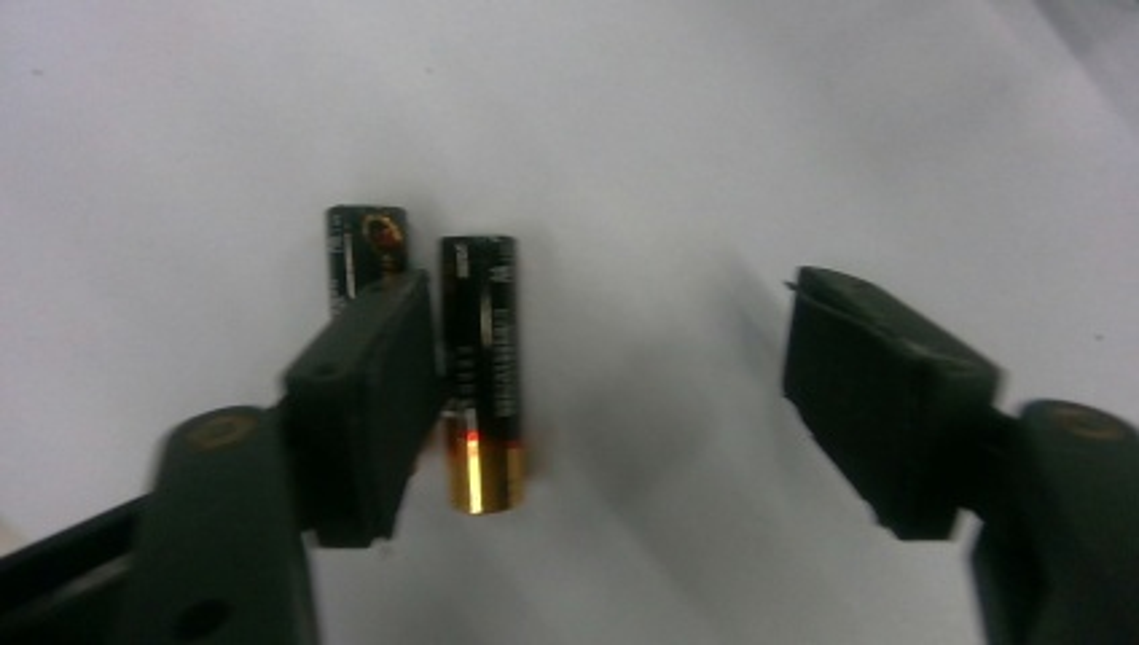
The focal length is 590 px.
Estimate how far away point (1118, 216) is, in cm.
11.2
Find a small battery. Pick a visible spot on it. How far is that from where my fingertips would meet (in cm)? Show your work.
Where the fingertips would meet: pixel (614, 356), depth ≈ 11.2 cm
Small battery: pixel (479, 302), depth ≈ 9.8 cm
Ahead = object depth - fingertip depth = 9.8 - 11.2 = -1.4 cm
Right of the fingertips ≈ -2.4 cm
Down from the fingertips ≈ -1.0 cm
Distance = sqrt(ahead^2 + right^2 + down^2) = sqrt((-1.4)^2 + (-2.4)^2 + (-1.0)^2) = 3.0 cm
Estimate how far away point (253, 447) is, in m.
0.06
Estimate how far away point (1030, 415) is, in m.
0.07
